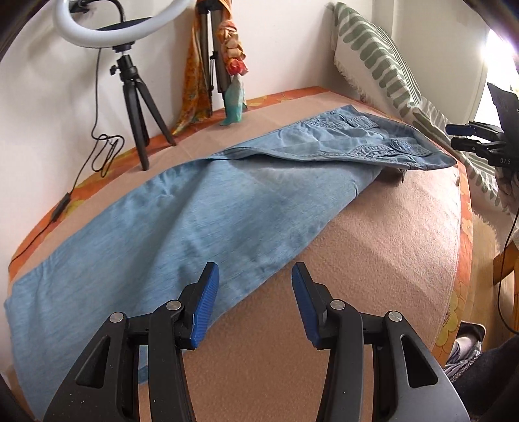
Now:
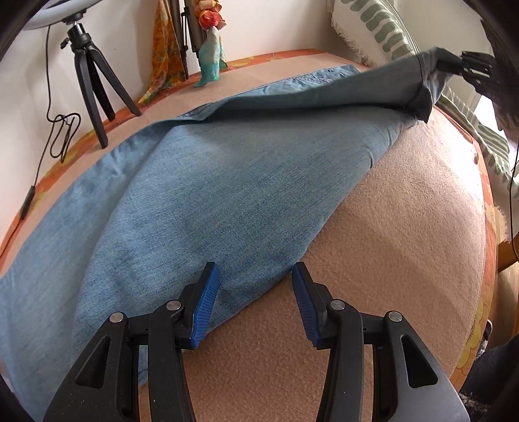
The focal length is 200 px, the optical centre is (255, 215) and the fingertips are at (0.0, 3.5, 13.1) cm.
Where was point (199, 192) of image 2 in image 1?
[241, 209]
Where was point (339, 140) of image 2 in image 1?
[334, 176]
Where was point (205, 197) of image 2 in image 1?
[245, 212]
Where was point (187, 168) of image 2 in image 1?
[230, 194]
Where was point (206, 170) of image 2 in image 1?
[244, 195]
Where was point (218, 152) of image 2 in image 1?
[250, 183]
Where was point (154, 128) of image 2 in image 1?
[197, 162]
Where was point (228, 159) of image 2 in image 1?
[258, 187]
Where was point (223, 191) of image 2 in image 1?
[258, 208]
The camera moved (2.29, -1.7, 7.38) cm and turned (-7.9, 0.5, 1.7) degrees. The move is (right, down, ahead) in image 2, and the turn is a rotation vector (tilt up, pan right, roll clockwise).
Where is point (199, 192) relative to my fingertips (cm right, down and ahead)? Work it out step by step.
In image 1: (241, 209)
Lens distortion: small
Without the rotation = (241, 209) rotated by (7.9, -0.5, -1.7) degrees = (238, 182)
Parallax in x = 238 − 199 = 39 px
Pixels from centre = 238 − 255 = -17 px
Depth = (focal length × move right − pixels from centre × move ahead) / parallax = (200 × 2.29 − (-17) × 7.38) / 39 = (458 − (-125.46)) / 39 = 583.46 / 39 = 15.0 cm
Right of the camera ≈ -4.3 cm
Down from the camera ≈ -1.8 cm
Offset = (right, down, depth) − fingertips = (-4.3, -1.8, 15.0) − (0.0, 3.5, 13.1) = (-4.3, -5.3, 1.9) cm
Between the fingers? no
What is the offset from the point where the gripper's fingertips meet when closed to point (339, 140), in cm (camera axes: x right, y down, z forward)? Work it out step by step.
In image 1: (334, 176)
Lens distortion: too large to triangulate
Estimated depth ≈ 16.1 cm
Right of the camera ≈ 7.7 cm
Down from the camera ≈ -6.9 cm
Offset = (right, down, depth) − fingertips = (7.7, -6.9, 16.1) − (0.0, 3.5, 13.1) = (7.7, -10.4, 3.0) cm
Between the fingers? no
